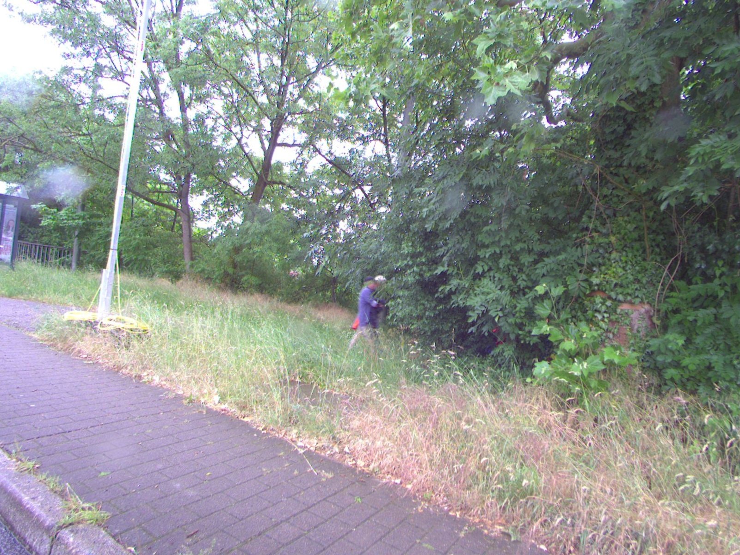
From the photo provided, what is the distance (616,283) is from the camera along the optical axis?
4.00 meters

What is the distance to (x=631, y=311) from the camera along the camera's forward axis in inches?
156

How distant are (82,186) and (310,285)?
31.7 ft

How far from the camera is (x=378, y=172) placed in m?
5.01

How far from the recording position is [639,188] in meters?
4.06

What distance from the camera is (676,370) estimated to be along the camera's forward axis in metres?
3.66

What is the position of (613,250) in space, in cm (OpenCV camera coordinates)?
(226, -24, 408)

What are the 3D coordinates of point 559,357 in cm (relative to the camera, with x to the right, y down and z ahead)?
(168, 68, 391)

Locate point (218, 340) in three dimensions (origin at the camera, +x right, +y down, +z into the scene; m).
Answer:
(-2.09, 0.85, 6.51)

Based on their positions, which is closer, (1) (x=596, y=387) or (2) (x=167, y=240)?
(1) (x=596, y=387)

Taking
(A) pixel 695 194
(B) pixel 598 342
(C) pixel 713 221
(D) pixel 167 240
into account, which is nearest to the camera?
(A) pixel 695 194

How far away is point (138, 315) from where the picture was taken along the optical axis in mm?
6239

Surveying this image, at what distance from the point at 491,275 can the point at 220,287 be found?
12069 mm

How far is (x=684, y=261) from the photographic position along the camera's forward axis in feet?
14.2

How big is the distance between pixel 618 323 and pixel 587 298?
0.35 meters

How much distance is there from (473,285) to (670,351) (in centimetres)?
183

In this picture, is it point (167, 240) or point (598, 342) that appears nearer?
point (598, 342)

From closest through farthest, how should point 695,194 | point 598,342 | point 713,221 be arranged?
point 695,194, point 598,342, point 713,221

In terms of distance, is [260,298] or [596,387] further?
[260,298]

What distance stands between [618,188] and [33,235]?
23636mm

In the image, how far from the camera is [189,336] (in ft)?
20.9

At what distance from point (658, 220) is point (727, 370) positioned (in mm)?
1342

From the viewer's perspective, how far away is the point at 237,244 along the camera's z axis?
14172 mm
